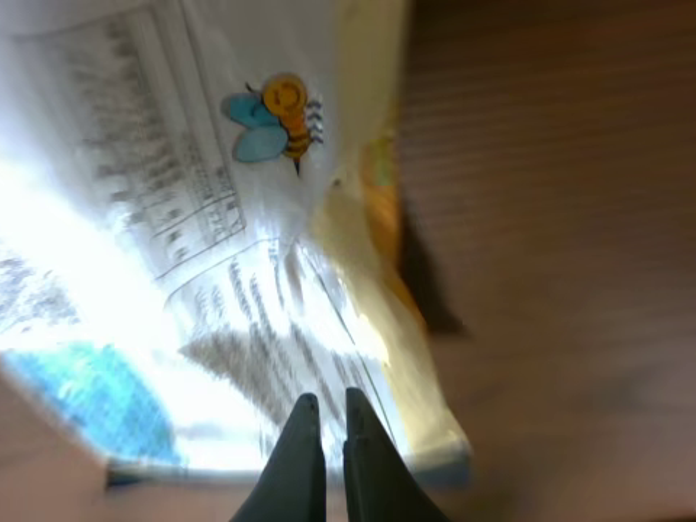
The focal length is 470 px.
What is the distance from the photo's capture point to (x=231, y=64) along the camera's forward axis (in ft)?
0.316

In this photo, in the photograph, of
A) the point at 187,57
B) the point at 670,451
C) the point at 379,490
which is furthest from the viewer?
the point at 670,451

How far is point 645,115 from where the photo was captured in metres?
0.120

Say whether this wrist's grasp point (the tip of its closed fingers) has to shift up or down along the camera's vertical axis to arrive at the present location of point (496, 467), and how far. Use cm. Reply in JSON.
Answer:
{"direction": "down", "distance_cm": 6.6}

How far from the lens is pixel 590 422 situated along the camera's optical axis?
217 mm

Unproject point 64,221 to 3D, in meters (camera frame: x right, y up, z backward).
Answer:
(-0.071, 0.010, -0.113)

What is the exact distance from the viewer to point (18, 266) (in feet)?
0.392

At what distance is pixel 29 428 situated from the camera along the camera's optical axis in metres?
0.166

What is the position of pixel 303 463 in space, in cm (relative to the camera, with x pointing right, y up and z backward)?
(-0.6, -2.9, -6.7)

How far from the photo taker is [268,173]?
114mm

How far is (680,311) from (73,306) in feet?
0.662

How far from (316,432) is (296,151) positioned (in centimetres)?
6.4

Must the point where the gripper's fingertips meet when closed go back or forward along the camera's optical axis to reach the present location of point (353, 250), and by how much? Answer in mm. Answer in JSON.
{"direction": "forward", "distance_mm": 37}

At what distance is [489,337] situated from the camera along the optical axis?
167 mm

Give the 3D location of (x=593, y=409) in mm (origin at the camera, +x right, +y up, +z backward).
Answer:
(106, -65, -210)

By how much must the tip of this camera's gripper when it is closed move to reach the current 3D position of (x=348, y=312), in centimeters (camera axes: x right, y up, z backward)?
(0.6, 1.9, -5.0)

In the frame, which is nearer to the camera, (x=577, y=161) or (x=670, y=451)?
(x=577, y=161)

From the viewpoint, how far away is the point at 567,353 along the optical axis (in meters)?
0.180

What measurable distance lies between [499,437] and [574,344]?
63mm

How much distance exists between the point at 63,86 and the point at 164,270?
52 millimetres

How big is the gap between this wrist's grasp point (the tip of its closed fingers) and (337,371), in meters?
0.068

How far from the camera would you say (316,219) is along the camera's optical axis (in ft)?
0.405

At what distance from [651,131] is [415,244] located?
0.066m

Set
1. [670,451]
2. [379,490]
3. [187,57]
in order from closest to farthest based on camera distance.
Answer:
[379,490] → [187,57] → [670,451]

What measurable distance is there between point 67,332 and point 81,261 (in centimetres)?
3.0

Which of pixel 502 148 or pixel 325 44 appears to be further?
pixel 502 148

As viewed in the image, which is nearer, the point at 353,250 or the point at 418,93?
the point at 418,93
